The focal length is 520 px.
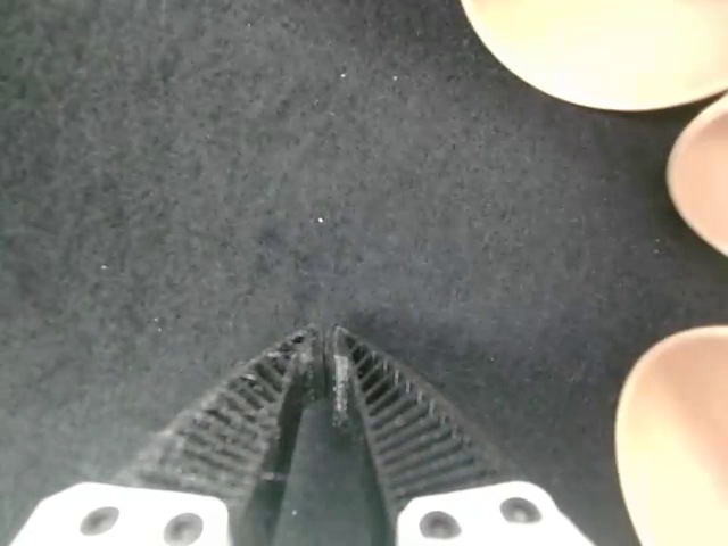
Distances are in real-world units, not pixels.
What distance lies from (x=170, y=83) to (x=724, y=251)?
0.159 m

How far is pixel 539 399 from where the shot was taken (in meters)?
0.142

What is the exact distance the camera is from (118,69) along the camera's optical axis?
13.9 cm

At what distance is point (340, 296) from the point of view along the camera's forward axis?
0.455 feet

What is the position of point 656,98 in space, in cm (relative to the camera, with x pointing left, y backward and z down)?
(-8.5, -14.7, -4.8)

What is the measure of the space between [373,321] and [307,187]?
4.1cm

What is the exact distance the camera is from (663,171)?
0.501ft

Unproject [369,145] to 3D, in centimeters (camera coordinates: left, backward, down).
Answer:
(-0.3, -14.2, -3.4)

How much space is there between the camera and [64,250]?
13.3cm

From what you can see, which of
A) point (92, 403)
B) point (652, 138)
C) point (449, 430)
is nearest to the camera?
point (449, 430)

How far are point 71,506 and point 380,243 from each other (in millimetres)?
91

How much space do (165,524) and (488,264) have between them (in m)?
0.102

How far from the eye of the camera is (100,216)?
0.134m

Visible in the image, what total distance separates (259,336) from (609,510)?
107mm

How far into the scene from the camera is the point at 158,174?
13.7 cm

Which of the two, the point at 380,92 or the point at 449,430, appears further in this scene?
the point at 380,92

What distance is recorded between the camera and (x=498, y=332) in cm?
14.2

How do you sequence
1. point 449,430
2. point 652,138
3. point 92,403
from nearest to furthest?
1. point 449,430
2. point 92,403
3. point 652,138

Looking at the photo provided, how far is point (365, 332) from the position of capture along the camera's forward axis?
0.139 m

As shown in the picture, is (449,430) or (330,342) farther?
(330,342)

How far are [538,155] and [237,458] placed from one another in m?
0.115

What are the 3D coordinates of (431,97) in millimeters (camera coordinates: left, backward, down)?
(-21, -148, -48)

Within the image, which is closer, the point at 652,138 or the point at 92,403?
the point at 92,403
